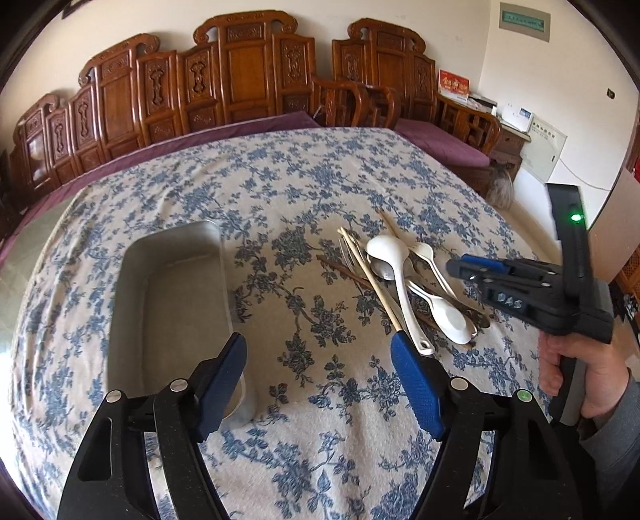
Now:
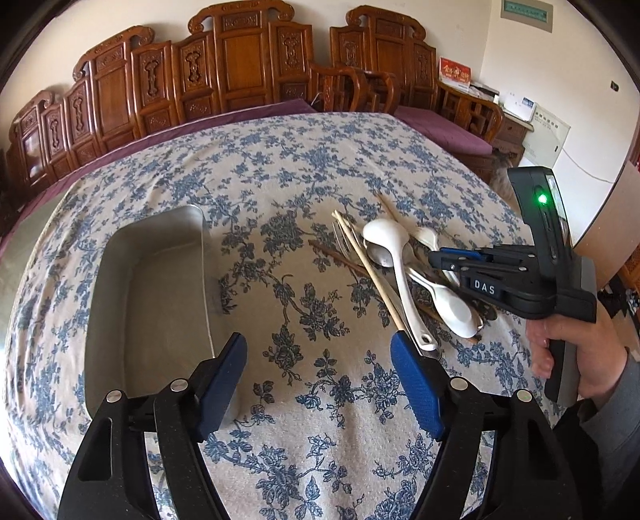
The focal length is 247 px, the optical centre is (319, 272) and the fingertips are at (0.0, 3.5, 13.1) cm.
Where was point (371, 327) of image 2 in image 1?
[375, 334]
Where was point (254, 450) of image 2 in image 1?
[270, 447]
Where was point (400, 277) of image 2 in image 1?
[401, 289]
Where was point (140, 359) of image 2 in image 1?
[157, 367]
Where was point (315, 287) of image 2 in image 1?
[324, 298]
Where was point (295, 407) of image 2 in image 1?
[308, 406]
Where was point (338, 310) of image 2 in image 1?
[345, 319]
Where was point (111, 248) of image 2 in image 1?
[128, 259]
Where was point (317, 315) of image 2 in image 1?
[326, 324]
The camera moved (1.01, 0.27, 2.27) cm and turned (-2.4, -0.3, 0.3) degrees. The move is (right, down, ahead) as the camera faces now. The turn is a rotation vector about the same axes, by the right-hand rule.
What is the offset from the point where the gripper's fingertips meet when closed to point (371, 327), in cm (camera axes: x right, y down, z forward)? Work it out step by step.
In image 1: (375, 334)
Lens distortion: small
With the camera's turn undone = (375, 334) rotated by (2.4, 0.3, -0.3) degrees = (376, 323)
Shift in x = 376 - 371 = 5 px, too small to triangulate
Estimated depth ≈ 21.3 cm
Right of the camera ≈ 4.6 cm
Down from the camera ≈ 4.9 cm
Offset = (right, down, depth) - fingertips = (4.6, 4.9, 21.3) - (0.0, 3.5, 13.1) = (4.6, 1.4, 8.2) cm
If I closed now, would that point be between the fingertips? no
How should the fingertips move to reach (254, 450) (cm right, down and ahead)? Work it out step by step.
In image 1: (270, 447)
Lens distortion: too large to triangulate
Estimated depth ≈ 14.4 cm
Right of the camera ≈ -4.9 cm
Down from the camera ≈ 13.3 cm
Offset = (right, down, depth) - fingertips = (-4.9, 13.3, 14.4) - (0.0, 3.5, 13.1) = (-4.9, 9.8, 1.3) cm
If I closed now, would that point be between the fingertips? no
